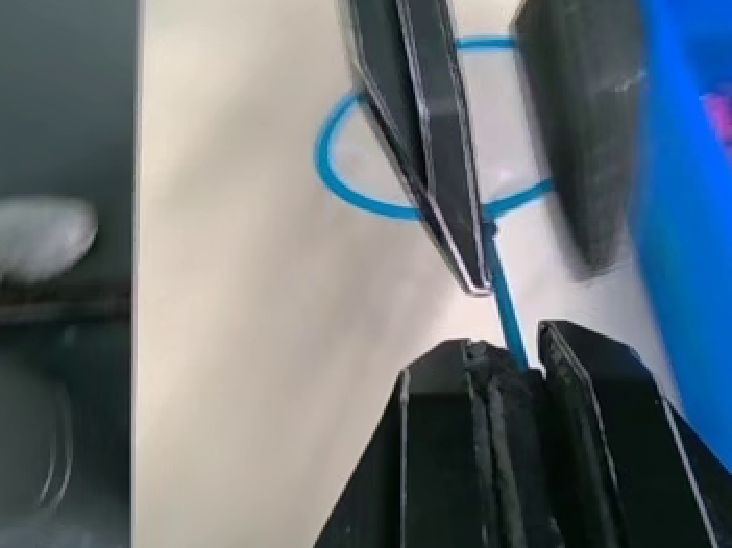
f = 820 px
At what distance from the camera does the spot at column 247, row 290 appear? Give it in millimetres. Roughly 309mm.
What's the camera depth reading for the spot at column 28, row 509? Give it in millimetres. Roughly 460mm.
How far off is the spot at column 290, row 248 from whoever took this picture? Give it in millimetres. Roughly 318mm.
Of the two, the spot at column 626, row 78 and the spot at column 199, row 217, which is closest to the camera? The spot at column 626, row 78.
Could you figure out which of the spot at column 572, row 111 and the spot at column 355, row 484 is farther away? The spot at column 572, row 111.
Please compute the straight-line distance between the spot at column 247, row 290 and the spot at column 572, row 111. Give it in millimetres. Roughly 202mm.
